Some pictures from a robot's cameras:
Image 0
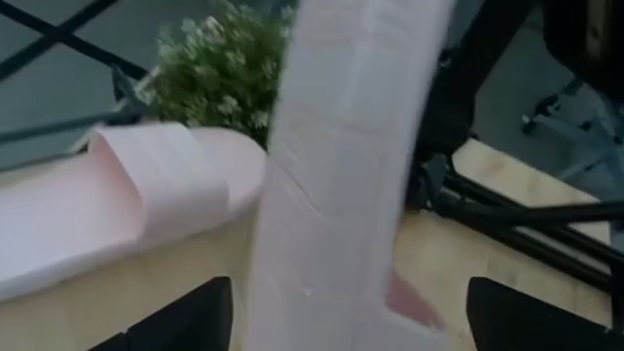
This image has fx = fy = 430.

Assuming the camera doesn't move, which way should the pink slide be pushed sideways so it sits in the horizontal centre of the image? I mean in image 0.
Right
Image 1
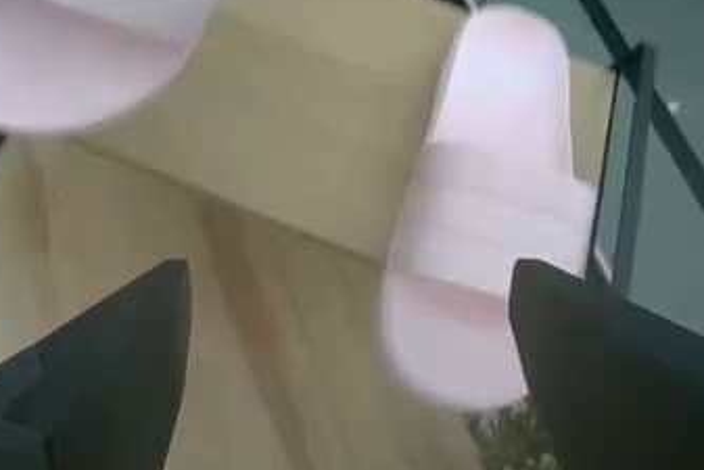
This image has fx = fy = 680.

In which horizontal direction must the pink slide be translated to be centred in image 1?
Left
